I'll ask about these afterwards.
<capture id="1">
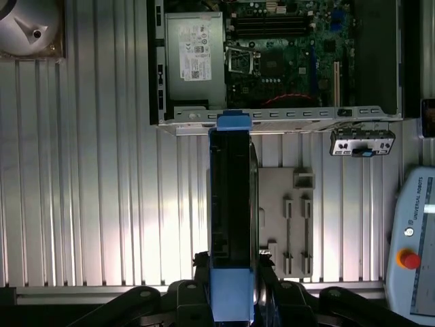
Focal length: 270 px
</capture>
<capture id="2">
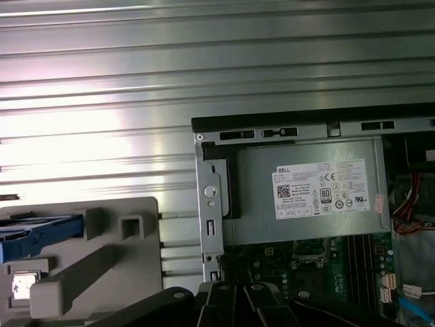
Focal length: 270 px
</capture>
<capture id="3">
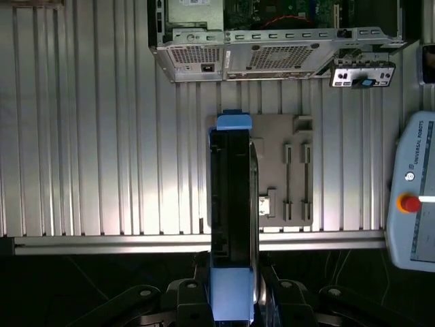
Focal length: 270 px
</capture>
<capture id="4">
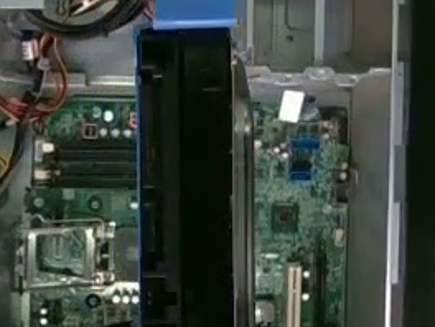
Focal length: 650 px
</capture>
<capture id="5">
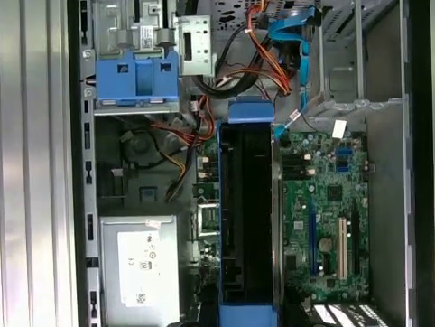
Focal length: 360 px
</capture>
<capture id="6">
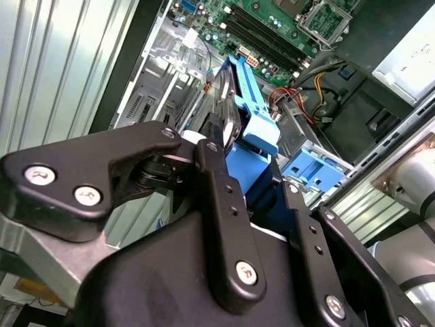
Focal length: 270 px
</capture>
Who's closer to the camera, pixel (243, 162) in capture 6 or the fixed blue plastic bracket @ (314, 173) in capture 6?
Pixel (243, 162) in capture 6.

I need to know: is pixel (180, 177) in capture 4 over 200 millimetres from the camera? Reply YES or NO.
NO.

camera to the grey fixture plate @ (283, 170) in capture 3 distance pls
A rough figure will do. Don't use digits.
Five hundred twenty millimetres.

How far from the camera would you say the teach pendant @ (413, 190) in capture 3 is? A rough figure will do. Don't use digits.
Four hundred ninety-three millimetres.

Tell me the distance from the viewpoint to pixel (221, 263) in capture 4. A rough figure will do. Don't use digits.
One hundred thirty-five millimetres.

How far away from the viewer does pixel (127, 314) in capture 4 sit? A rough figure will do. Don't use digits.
Five hundred six millimetres.

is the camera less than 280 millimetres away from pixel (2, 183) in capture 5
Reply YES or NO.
NO.

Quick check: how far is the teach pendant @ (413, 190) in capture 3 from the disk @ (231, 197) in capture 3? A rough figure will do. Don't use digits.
Five hundred ten millimetres.

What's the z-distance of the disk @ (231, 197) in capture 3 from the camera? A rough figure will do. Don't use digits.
One hundred thirty-one millimetres.

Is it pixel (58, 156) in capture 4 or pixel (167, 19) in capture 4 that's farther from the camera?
Pixel (58, 156) in capture 4.

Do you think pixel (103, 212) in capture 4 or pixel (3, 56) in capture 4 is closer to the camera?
Pixel (3, 56) in capture 4.

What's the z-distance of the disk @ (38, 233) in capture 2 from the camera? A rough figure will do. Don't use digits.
Two hundred forty-five millimetres.

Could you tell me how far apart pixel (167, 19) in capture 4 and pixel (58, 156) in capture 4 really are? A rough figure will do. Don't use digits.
Three hundred seventy-three millimetres.

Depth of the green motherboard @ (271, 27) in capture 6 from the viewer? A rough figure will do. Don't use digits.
Four hundred eleven millimetres.

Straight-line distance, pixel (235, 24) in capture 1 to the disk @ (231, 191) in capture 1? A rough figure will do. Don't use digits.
Four hundred sixty millimetres.

